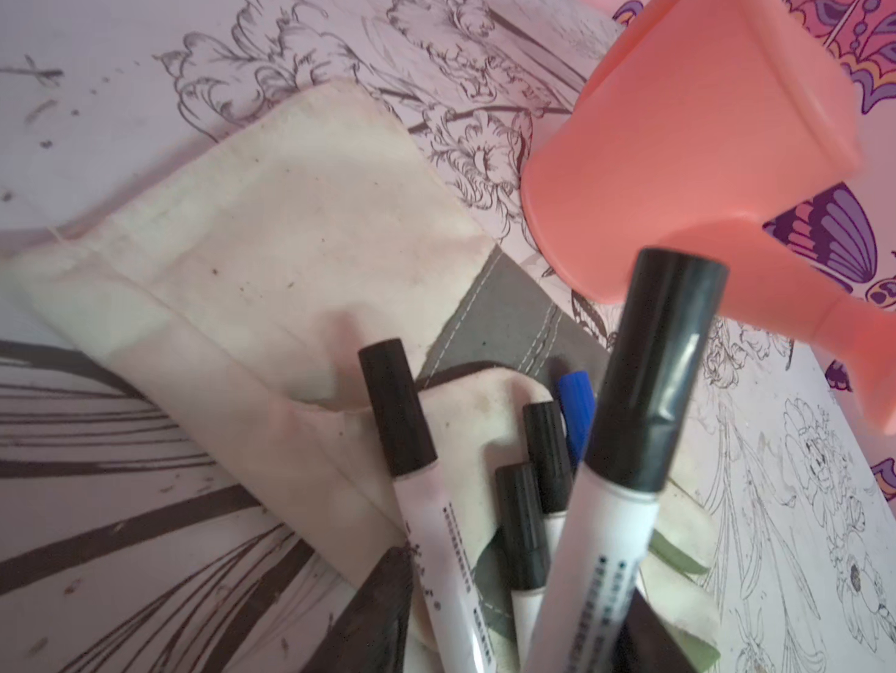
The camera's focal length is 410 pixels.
Could the gripper sweep through the whole right half of the photo and hit the black pen cap seen at <678, 282>?
Yes
Which of the blue cap seen at <577, 397> or the black pen cap seen at <678, 282> leaves more empty space between itself and the top of the image?
The blue cap
Before grasping, the arm should get the black pen cap seen at <678, 282> into the image centre. Should the camera yaw left or right?
Right
